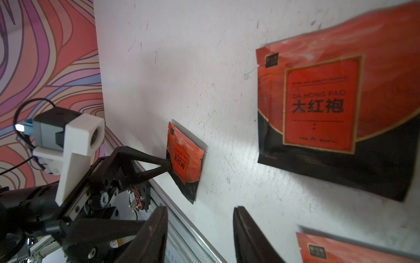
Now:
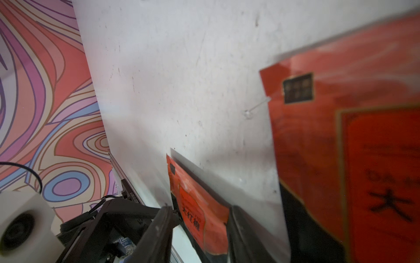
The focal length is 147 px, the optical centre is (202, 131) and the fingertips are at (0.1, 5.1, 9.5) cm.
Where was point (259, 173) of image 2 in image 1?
[248, 111]
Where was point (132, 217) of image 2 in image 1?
[138, 159]
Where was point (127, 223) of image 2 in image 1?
[132, 164]
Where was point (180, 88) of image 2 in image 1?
[202, 61]
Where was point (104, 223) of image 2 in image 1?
[117, 160]
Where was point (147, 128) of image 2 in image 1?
[162, 93]
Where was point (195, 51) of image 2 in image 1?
[218, 36]
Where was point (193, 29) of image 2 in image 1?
[219, 23]
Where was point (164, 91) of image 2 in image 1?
[187, 63]
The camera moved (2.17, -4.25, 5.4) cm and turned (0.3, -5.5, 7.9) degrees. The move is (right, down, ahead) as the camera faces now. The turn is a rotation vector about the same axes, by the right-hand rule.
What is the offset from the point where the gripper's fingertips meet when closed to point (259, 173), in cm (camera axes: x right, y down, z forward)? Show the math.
Match in image 1: (248, 111)
Lens distortion: small, but non-square pixels can throw off triangulation
Estimated depth: about 7.5 cm
Right of the camera: about 2.9 cm
Down from the camera: about 2.0 cm
From the fingertips = (right, down, depth) - fingertips = (2.9, 2.0, 7.5) - (0.1, 5.1, 9.5) = (2.8, -3.1, -2.0) cm
Is that point where the fingertips would close? no
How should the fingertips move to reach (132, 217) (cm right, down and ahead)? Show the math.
Match in image 1: (138, 159)
Lens distortion: small
With the camera's turn undone = (138, 159) rotated by (-0.3, 5.5, -7.9) degrees = (158, 166)
Disparity in y = 166 - 217 = -51 px
Pixels from centre = 166 - 131 = 35 px
Depth = (focal length * move down - pixels from centre * move ahead) / disparity = (147 * (-4.25) - 35 * 5.4) / (-51) = (-624.75 - 189) / (-51) = -813.75 / (-51) = 16.0 cm
Right of the camera: about -7.7 cm
Down from the camera: about 8.7 cm
From the fingertips = (right, down, depth) - fingertips = (-7.7, 8.7, 16.0) - (0.1, 5.1, 9.5) = (-7.8, 3.6, 6.5) cm
Is that point where the fingertips would close? no
